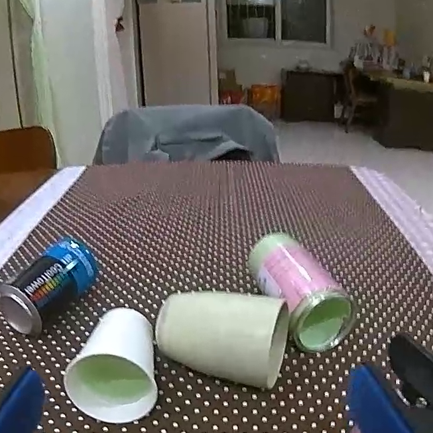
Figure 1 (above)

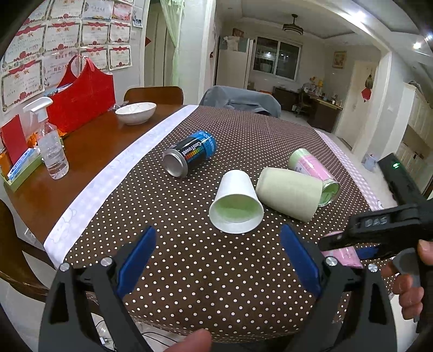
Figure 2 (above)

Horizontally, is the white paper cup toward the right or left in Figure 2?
right

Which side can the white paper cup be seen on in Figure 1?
left

